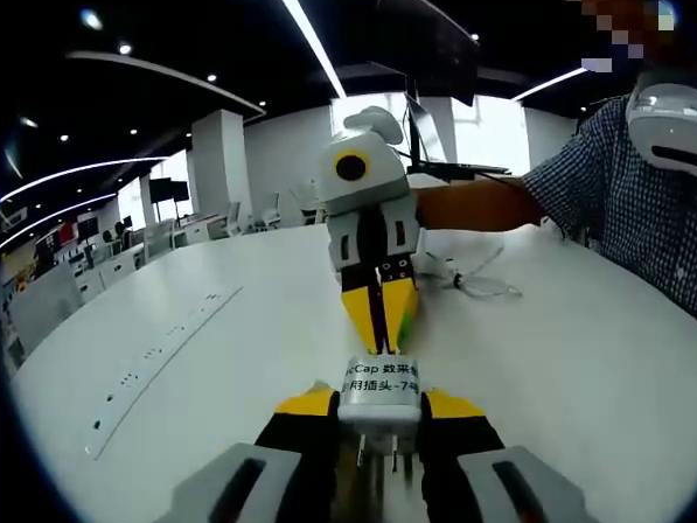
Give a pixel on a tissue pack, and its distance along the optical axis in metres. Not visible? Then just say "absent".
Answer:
absent
Could you work out the distance between the charger adapter at column 381, row 389 and the point at column 389, row 465? (Unit: metres)
Not visible? Then just say "absent".
Answer:
0.04
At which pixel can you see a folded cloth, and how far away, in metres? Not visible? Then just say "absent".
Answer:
absent
How far from the camera would you say the point at column 200, row 201 is? (Unit: metres)
Answer:
3.77
What's the distance from my viewpoint to the point at column 223, row 90? (Unit: metres)
Answer:
2.57
